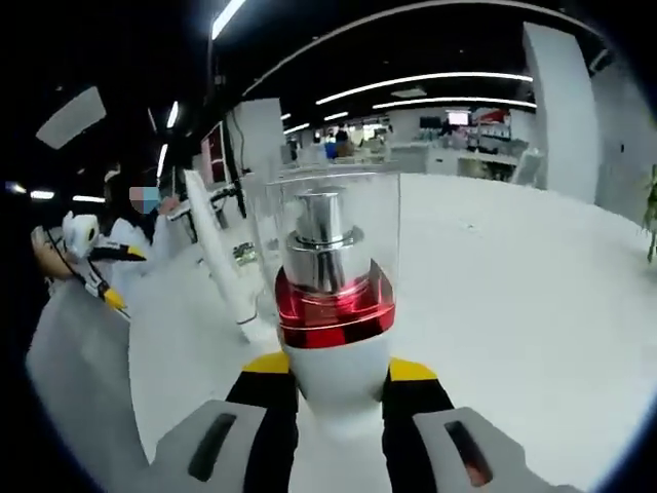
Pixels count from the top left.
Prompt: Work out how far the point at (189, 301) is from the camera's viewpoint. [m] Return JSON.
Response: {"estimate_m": 0.315}

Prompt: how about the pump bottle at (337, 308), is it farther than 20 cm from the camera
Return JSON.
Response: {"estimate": false}

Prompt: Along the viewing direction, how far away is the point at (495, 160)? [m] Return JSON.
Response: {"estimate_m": 1.705}

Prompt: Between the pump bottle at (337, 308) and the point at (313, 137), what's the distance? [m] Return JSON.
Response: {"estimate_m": 6.136}

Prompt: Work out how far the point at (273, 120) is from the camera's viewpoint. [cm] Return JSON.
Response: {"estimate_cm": 409.6}

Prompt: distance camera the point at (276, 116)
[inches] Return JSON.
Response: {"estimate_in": 161.8}

